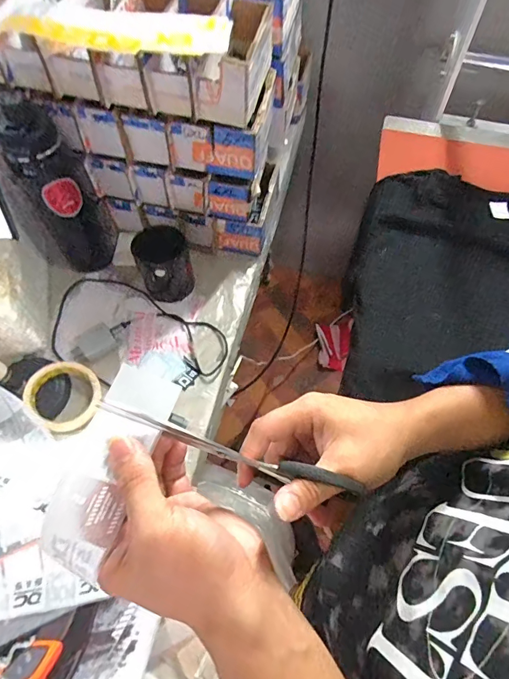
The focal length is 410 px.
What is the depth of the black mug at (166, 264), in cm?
65.2
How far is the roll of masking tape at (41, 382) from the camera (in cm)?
57.7
